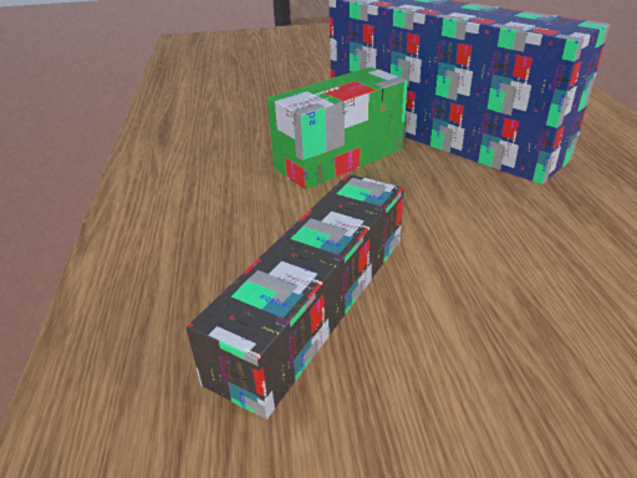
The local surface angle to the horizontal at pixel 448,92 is 90°.
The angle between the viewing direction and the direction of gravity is 54°.
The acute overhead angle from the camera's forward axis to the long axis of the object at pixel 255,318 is 32°.
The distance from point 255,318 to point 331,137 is 0.221 metres.
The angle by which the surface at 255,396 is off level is 90°.
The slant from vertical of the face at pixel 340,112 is 0°.
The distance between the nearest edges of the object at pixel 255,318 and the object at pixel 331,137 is 0.065 metres.
